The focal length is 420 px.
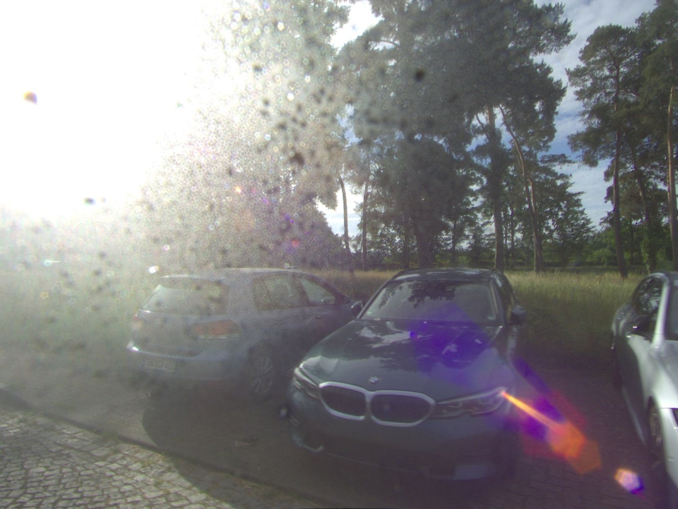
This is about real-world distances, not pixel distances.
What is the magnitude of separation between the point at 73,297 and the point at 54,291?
2.47 metres

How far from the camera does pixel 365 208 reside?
2024 inches

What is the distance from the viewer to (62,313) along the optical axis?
812 centimetres

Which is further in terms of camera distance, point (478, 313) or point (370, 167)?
point (370, 167)

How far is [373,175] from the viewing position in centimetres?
878

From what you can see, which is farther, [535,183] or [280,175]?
[535,183]

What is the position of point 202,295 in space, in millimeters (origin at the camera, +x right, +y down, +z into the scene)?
(-1613, 469, 4939)

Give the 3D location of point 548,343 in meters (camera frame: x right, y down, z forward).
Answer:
(3.26, 1.33, 6.40)

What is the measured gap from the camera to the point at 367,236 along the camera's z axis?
54504 millimetres

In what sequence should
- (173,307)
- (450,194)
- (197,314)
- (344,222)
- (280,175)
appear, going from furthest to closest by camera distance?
1. (344,222)
2. (280,175)
3. (450,194)
4. (173,307)
5. (197,314)

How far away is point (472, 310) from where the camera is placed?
14.0 feet

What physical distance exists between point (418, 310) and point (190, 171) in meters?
25.3

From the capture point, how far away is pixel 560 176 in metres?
49.0

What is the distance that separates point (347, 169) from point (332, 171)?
389mm

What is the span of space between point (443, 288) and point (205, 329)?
2619 mm

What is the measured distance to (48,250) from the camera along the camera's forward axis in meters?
55.0

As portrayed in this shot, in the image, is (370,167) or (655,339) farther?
(370,167)

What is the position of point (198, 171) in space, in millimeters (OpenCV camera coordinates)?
(-7994, -4560, 24027)

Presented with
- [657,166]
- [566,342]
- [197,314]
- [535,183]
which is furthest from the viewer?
[535,183]

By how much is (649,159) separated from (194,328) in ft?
147

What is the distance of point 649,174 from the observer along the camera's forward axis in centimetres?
4561

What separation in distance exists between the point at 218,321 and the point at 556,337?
4646 millimetres

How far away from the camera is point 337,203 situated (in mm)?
23785
